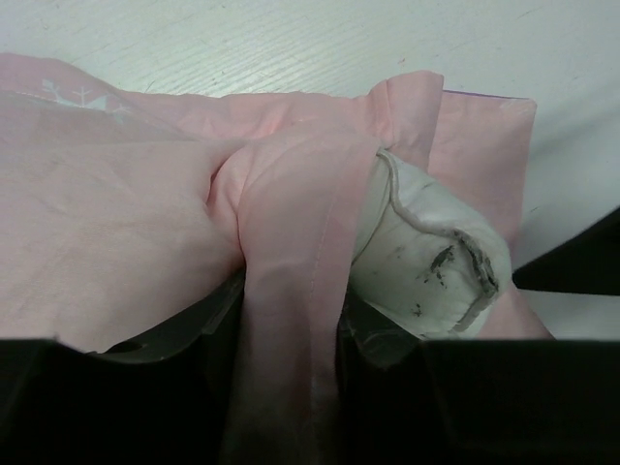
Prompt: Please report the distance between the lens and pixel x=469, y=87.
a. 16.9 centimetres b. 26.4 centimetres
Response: b

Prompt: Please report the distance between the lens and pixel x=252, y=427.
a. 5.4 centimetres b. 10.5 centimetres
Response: b

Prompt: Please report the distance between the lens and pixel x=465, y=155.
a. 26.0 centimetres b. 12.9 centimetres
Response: a

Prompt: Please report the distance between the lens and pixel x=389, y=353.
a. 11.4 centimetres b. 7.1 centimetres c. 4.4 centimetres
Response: b

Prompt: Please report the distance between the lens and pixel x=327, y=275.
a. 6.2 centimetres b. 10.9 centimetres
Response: b

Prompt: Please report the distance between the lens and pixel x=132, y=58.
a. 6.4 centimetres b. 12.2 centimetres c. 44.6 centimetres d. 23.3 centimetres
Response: d

